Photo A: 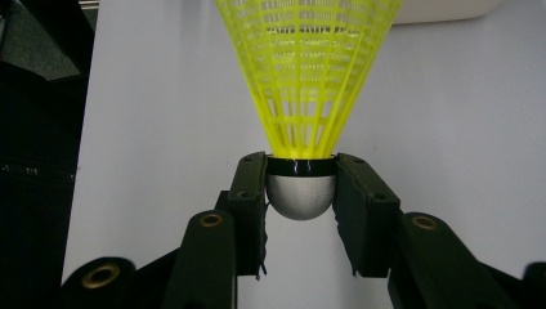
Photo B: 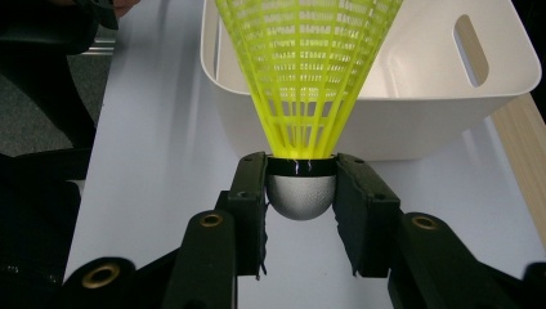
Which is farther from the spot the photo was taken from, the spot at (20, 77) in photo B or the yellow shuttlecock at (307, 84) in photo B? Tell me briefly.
I think the spot at (20, 77) in photo B.

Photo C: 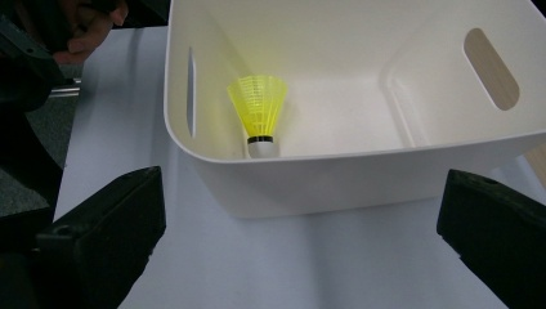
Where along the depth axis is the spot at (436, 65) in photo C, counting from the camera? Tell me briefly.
About 29.6 cm from the camera.

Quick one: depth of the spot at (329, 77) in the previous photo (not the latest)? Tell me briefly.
That's 8.0 cm.

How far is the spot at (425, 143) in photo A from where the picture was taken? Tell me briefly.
The depth is 24.0 cm.

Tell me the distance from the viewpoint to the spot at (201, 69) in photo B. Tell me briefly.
The spot at (201, 69) in photo B sits about 37.8 cm away.

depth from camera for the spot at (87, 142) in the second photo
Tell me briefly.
The spot at (87, 142) in the second photo sits about 54.6 cm away.

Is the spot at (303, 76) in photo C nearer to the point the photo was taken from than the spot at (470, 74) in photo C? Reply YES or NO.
NO

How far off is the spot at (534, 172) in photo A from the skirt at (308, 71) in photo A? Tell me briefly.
My estimate is 25.9 cm.

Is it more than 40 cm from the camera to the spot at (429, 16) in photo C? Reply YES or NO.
NO

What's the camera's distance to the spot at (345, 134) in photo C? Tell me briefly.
Looks like 31.8 cm.

